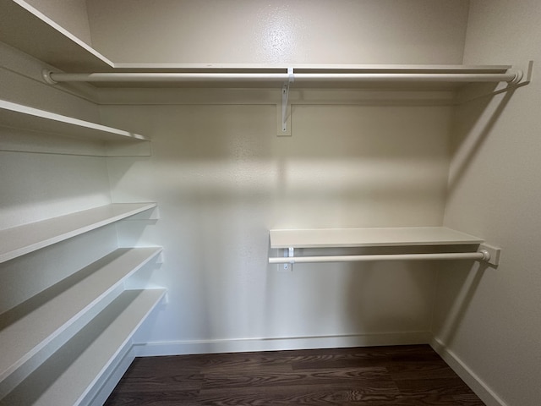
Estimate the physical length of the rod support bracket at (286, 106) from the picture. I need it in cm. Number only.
39
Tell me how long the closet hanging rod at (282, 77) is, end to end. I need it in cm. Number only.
214
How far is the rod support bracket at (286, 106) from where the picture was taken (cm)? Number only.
140
